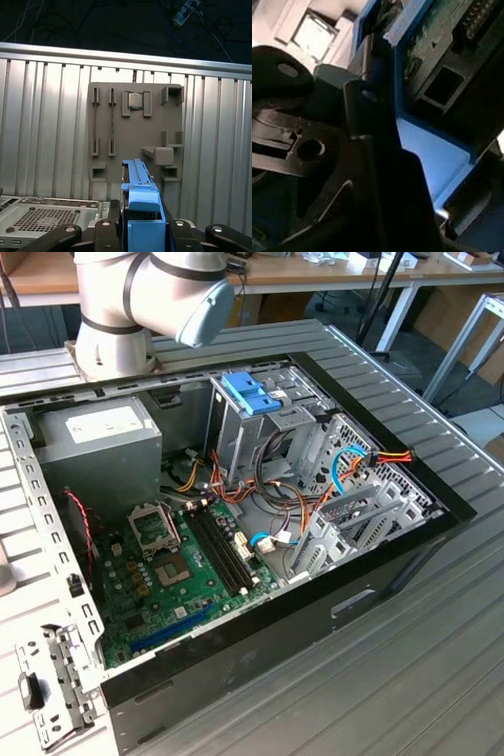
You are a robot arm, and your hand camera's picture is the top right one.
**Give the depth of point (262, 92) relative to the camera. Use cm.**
about 10.4 centimetres

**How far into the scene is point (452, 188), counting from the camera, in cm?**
about 13.5 centimetres

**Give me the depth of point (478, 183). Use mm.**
about 134 millimetres

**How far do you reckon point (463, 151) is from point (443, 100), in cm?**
about 1.4 centimetres

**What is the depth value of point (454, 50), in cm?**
about 12.4 centimetres

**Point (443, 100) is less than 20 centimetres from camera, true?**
yes

